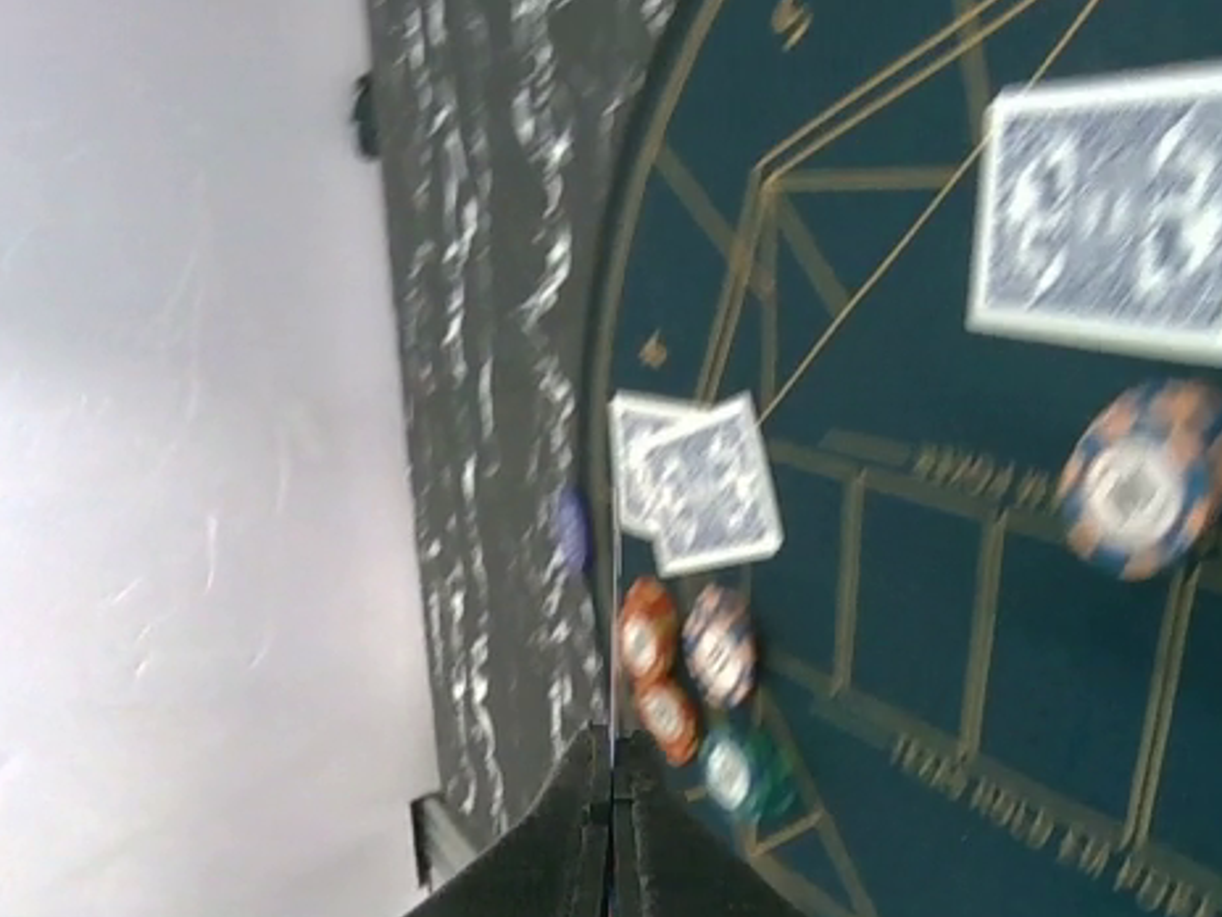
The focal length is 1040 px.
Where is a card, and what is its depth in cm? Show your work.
Position in the image: (1131, 183)
Edge pixels: (1111, 349), (1145, 71)
Size in the image = sqrt((1145 - 1111)^2 + (349 - 71)^2) = 280 px
Physical size: about 6.7 cm
Distance = focal length * physical size / size in the image = 1040 * 6.7 / 280 = 24.9 cm
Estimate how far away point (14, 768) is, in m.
0.75
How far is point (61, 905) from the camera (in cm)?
79.8
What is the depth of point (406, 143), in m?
0.66
